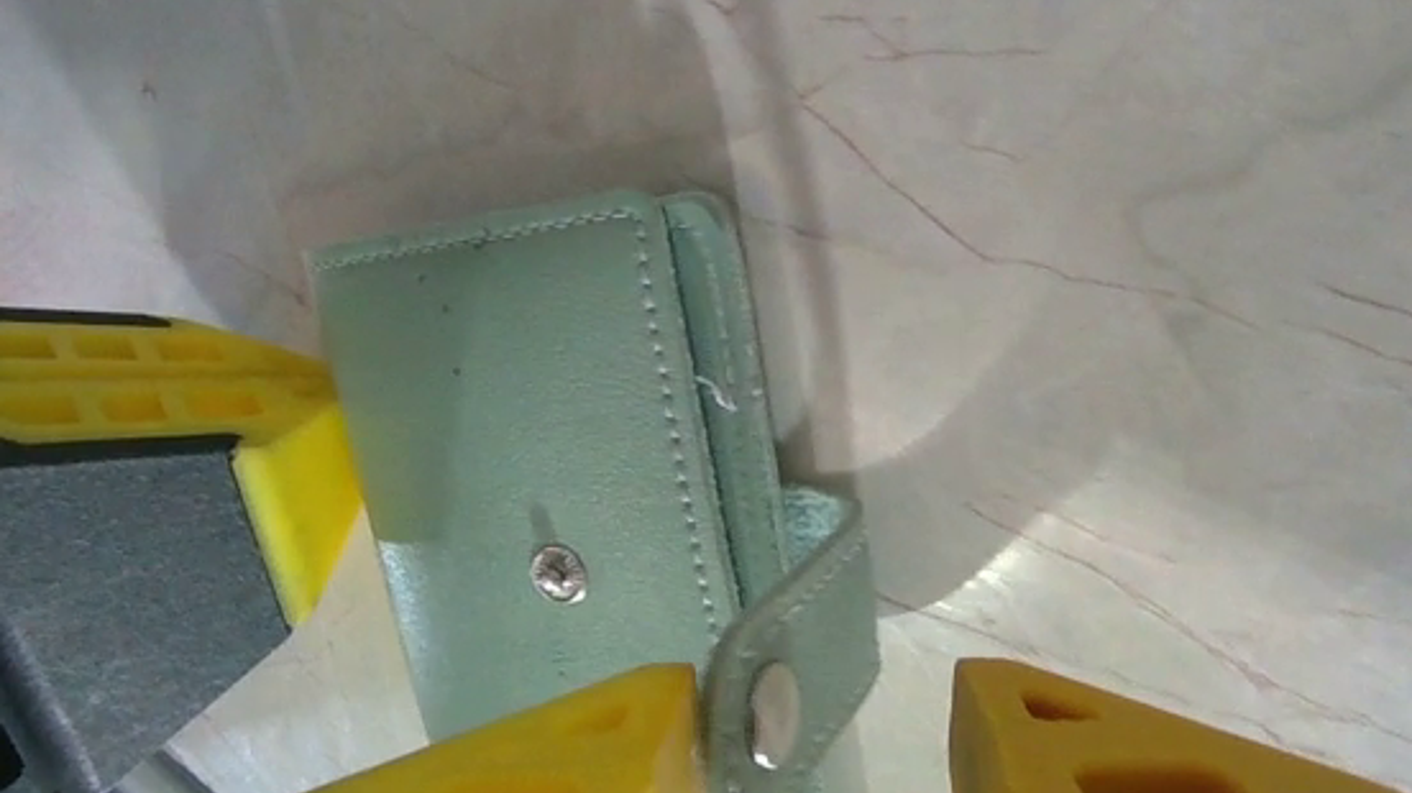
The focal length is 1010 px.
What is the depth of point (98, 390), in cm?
14.7
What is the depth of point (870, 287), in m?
0.127
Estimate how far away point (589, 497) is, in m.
0.139
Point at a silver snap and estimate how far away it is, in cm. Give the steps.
Pixel: (776, 694)
Opposite edges: (775, 663), (775, 768)
Apparent span = 768 − 663 = 105 px
Physical span ≈ 1.2 cm
Distance = focal length × physical span ÷ apparent span = 1010 × 1.2 ÷ 105 = 11.5 cm
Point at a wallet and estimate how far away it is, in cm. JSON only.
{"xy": [548, 367], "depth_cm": 13.7}
